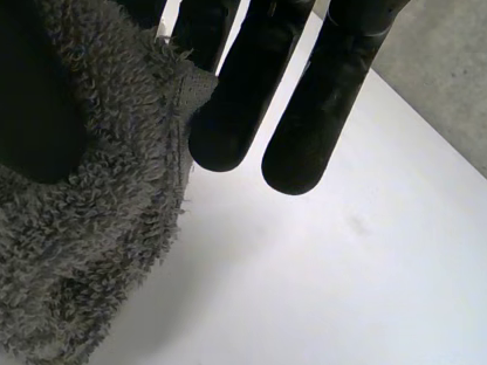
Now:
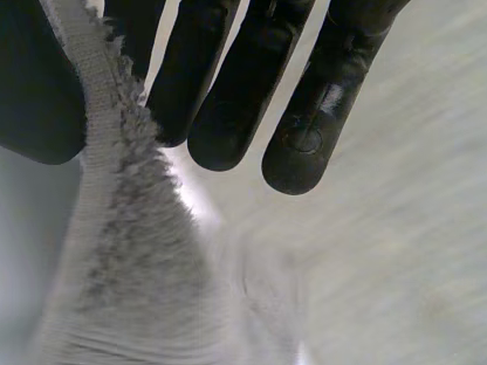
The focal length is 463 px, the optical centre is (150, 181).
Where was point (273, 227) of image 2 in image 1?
[475, 111]
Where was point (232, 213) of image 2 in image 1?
[419, 106]
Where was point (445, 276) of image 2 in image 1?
out of view
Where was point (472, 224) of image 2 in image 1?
out of view
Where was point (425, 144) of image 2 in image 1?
out of view
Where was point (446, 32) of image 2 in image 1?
out of view
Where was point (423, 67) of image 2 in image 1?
out of view
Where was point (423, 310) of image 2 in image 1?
out of view
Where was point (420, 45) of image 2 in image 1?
out of view
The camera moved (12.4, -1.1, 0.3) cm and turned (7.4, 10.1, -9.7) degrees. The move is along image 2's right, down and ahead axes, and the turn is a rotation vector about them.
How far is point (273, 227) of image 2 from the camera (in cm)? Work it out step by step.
In image 1: (475, 111)
Lens distortion: too large to triangulate
Depth by eye ~ 58.4 cm
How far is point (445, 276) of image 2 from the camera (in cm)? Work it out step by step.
In image 1: out of view, so can't triangulate
Depth by eye ~ 47.4 cm
